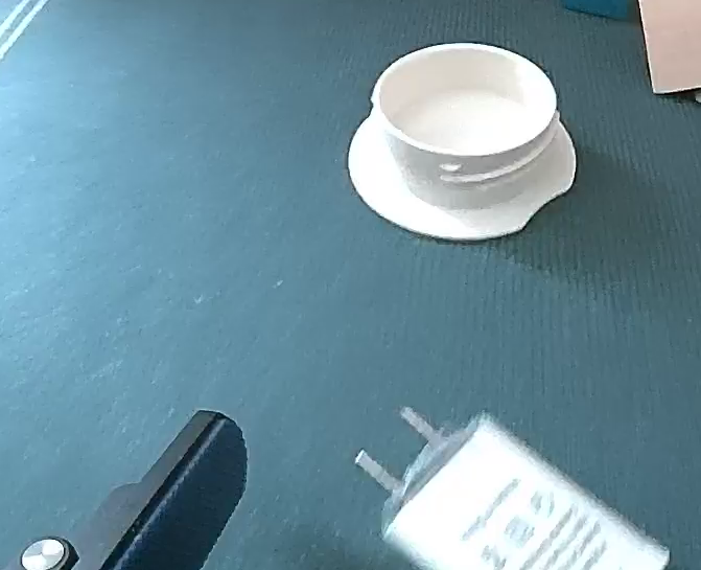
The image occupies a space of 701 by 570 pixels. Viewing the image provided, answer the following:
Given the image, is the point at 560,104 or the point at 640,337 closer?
the point at 640,337

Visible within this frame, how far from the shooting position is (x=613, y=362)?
5.41 inches

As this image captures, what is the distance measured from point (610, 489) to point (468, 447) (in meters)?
0.037

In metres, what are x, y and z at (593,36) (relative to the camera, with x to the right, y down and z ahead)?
(0.088, -0.093, 0.215)

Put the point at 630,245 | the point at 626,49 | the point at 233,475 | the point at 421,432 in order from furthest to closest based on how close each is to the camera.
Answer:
1. the point at 626,49
2. the point at 630,245
3. the point at 421,432
4. the point at 233,475

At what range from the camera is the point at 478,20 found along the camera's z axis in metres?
0.227

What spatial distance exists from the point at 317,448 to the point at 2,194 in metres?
0.143

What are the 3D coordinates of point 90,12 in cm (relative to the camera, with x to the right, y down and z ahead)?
(-12.8, -12.0, 26.7)

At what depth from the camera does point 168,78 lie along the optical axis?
223mm

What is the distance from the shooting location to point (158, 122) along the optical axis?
20.8 cm

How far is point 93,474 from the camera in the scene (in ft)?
0.450

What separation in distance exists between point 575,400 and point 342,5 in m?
0.182

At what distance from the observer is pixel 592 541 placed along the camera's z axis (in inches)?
3.83

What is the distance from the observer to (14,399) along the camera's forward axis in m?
0.151

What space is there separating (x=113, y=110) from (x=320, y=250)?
0.350 feet

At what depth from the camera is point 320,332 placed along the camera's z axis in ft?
0.500

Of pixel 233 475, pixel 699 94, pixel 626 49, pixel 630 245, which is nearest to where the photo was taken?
pixel 233 475

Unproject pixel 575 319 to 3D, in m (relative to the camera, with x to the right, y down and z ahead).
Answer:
(0.052, 0.009, 0.146)

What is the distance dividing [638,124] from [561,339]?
0.086 m

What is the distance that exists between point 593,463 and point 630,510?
0.013 m

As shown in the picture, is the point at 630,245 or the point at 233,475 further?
the point at 630,245

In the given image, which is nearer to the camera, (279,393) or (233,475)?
(233,475)

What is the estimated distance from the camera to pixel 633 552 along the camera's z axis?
0.095 metres
